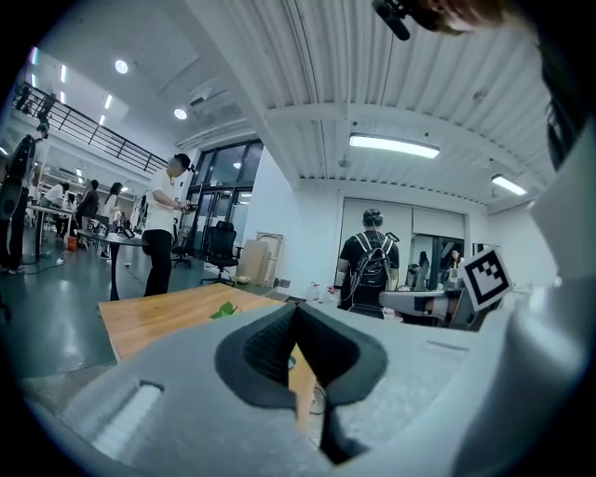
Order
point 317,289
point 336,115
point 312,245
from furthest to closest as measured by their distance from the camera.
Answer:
point 312,245, point 317,289, point 336,115

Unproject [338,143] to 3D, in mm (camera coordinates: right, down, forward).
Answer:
(646, -1489, 1954)

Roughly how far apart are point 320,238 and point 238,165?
12.739ft

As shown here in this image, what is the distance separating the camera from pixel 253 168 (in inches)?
167.93

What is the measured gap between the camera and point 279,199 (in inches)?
137.89

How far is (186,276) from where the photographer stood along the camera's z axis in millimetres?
2404

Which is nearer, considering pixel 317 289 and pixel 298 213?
pixel 317 289

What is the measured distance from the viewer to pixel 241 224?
4005 millimetres

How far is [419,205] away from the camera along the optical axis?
2806 millimetres

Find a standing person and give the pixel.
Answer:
(164, 227)

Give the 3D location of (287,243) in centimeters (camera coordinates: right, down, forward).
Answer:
(-25.2, 17.1, 331.0)

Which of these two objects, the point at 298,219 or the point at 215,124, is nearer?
the point at 298,219

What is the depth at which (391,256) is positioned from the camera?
42.24 inches

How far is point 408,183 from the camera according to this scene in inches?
105.84

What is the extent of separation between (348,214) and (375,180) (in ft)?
3.407

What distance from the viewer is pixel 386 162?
7.166 ft

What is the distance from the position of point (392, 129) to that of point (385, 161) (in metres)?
0.798

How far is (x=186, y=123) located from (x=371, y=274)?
24.542ft
